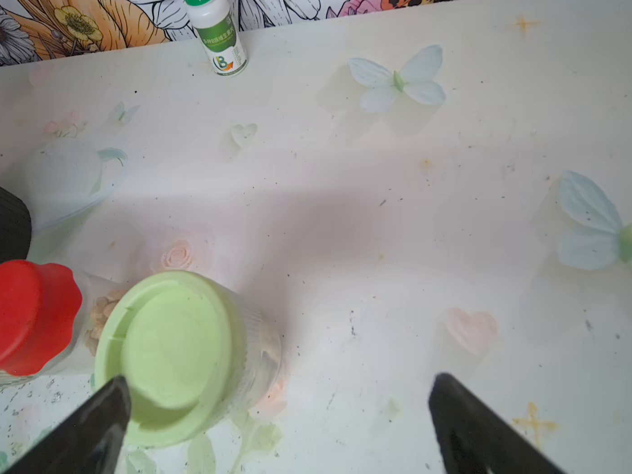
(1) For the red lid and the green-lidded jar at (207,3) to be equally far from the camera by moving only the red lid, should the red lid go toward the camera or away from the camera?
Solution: away from the camera
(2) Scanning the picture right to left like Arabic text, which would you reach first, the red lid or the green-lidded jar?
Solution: the green-lidded jar
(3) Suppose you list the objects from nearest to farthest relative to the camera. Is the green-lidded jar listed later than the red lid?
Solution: yes
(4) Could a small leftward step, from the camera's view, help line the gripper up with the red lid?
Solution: yes
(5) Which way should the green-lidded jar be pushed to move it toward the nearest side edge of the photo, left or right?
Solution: left
